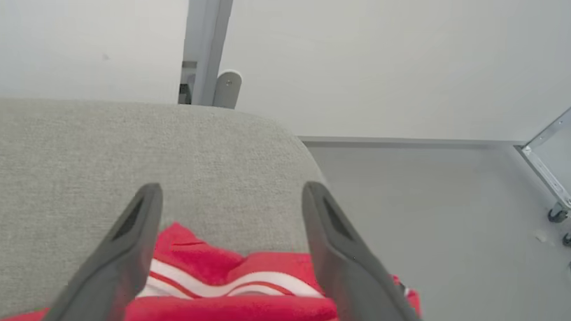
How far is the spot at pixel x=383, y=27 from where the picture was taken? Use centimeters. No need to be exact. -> 66 cm
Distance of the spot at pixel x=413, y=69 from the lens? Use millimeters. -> 785 mm
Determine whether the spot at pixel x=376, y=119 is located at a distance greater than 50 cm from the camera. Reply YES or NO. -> YES
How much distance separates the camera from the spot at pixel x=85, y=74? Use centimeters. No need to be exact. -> 42 cm
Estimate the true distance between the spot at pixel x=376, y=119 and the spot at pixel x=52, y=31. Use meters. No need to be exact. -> 0.71 m
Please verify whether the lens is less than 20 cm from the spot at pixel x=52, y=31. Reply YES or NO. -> NO
